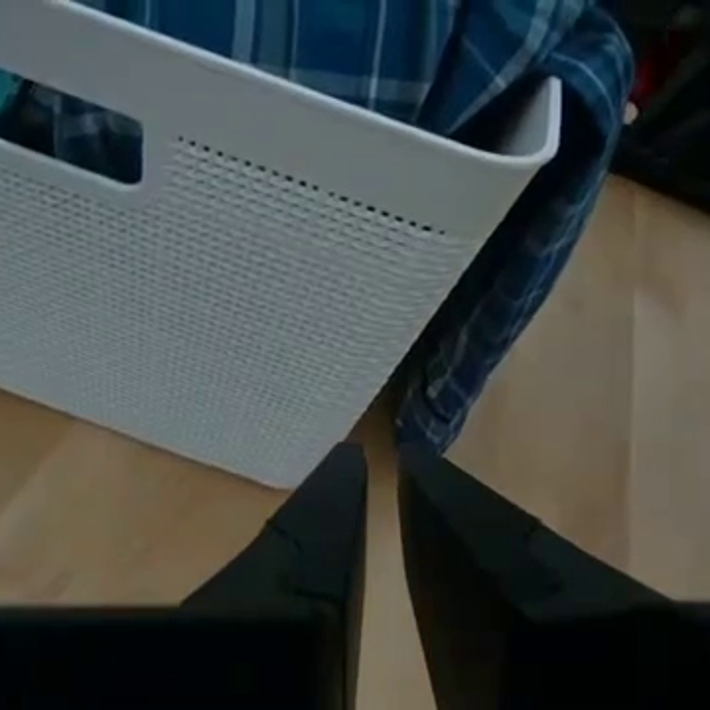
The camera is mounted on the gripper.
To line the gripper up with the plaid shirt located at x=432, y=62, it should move 2.6 cm to the right and 7.7 cm up.
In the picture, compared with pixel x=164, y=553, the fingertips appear higher.
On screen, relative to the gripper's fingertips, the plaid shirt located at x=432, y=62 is higher.
